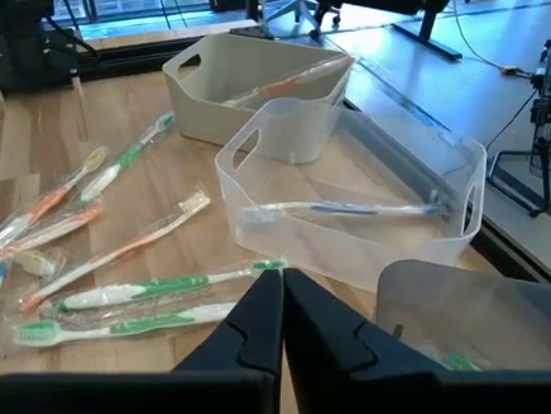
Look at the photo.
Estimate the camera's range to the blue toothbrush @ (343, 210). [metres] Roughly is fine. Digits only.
0.40
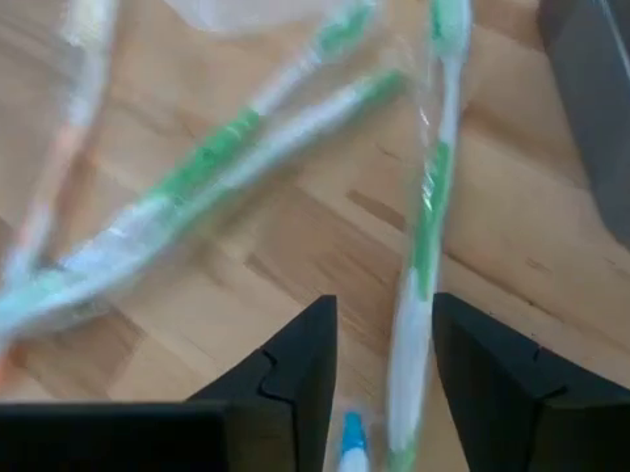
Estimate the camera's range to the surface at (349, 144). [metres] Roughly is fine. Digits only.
0.17
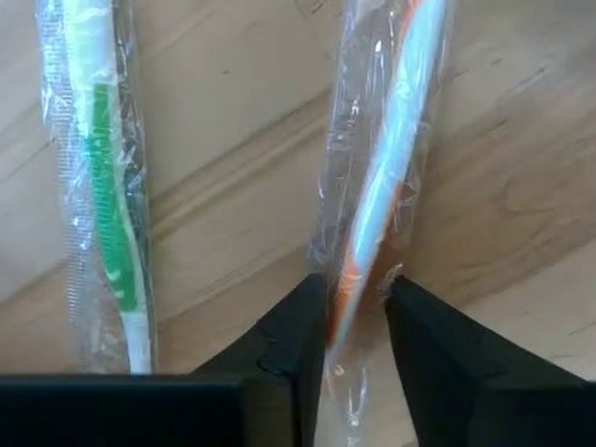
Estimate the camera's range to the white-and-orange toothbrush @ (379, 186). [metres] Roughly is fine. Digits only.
0.10
